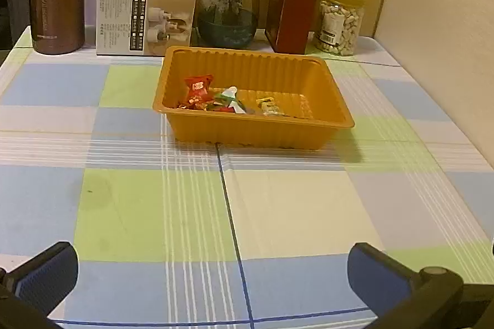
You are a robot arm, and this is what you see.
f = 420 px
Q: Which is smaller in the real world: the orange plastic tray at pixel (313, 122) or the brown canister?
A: brown canister
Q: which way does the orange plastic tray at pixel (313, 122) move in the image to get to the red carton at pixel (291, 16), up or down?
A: up
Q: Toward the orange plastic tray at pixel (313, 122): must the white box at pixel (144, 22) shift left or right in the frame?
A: right
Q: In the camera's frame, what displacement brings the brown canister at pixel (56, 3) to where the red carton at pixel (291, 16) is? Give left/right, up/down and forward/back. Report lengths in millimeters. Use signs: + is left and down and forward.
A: (-450, 6, 97)
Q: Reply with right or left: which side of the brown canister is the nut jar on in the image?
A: right
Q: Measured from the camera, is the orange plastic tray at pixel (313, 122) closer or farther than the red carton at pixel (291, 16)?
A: closer
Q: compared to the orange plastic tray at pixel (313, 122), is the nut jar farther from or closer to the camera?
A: farther
